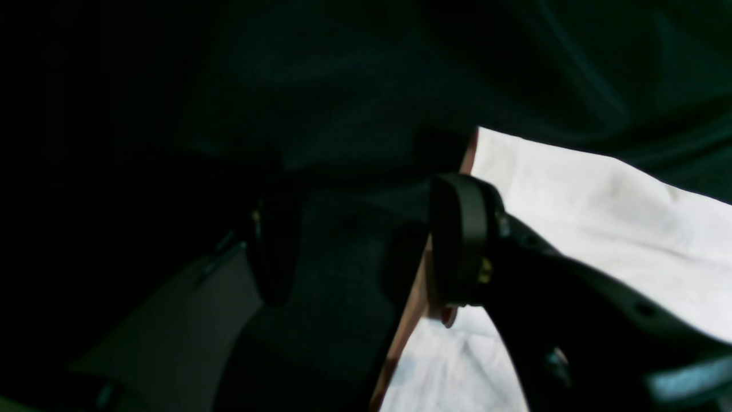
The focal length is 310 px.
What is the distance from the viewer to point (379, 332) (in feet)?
0.590

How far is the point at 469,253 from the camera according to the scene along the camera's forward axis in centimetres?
8.4

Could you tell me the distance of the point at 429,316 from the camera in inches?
6.91

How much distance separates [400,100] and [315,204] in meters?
0.081

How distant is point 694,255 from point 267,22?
0.919 feet

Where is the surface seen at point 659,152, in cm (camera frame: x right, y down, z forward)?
(17.5, -3.4, 18.6)

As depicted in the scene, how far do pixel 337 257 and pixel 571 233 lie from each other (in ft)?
0.450

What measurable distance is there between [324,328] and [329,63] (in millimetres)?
156

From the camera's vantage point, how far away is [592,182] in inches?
7.08

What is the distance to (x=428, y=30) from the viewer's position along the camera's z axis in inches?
7.48

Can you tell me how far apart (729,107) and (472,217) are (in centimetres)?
23.3

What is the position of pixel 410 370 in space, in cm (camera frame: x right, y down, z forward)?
(2.2, 9.0, 17.2)

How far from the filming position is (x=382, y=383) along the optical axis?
17.5cm

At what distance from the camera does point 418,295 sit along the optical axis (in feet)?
0.588

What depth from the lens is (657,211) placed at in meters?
0.179

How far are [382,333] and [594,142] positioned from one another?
171 millimetres

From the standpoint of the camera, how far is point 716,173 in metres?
0.184

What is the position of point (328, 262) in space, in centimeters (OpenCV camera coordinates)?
(-2.6, 3.2, 18.6)
